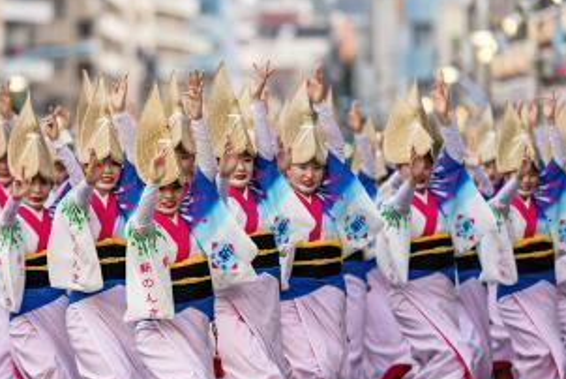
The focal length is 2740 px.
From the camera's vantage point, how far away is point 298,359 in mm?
14815

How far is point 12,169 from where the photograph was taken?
15.4 m

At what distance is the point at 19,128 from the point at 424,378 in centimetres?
275

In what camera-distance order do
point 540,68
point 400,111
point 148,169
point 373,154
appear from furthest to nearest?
point 540,68, point 373,154, point 400,111, point 148,169

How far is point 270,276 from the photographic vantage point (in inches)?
560

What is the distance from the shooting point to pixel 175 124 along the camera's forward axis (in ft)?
44.3

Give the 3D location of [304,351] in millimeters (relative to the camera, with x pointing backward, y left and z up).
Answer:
(-14832, -116, -876)

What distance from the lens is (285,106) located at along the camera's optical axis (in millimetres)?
15227

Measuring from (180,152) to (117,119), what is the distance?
63.2 inches

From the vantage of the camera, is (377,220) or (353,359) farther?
(353,359)

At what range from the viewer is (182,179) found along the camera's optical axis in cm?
1361

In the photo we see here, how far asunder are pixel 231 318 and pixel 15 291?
1625 millimetres

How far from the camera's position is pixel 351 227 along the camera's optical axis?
614 inches

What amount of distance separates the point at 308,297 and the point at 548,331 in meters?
2.48

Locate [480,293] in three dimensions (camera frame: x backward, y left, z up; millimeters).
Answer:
(-18143, -1303, -686)

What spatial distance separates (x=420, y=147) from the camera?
1603 centimetres

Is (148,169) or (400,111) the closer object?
(148,169)

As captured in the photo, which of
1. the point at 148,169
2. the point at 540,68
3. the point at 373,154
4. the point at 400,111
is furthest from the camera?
the point at 540,68

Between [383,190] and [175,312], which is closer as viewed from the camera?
[175,312]

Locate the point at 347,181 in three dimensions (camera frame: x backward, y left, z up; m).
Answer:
(-15.41, -0.36, 0.05)

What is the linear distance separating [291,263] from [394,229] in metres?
1.40

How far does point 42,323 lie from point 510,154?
3.81 meters

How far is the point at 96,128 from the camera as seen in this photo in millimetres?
14066
